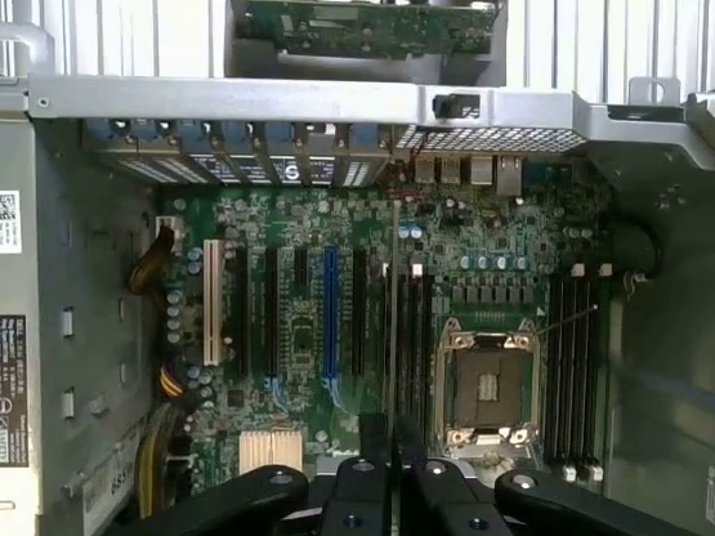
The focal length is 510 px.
depth at the CPU socket located at (488, 385) ... 0.37 meters
Distance (the CPU socket located at (488, 385), the spot at pixel (142, 245)) ... 0.26 meters
true distance the spot at pixel (58, 160) to the spot at pixel (381, 396) ... 0.25 meters
the spot at pixel (53, 204) distance from lens ... 0.22 meters
the spot at pixel (139, 66) z-depth ... 0.37 meters
which farther the spot at pixel (12, 400) vs the spot at pixel (142, 245) ... the spot at pixel (142, 245)
viewer distance to the spot at pixel (129, 142) ... 0.24 meters
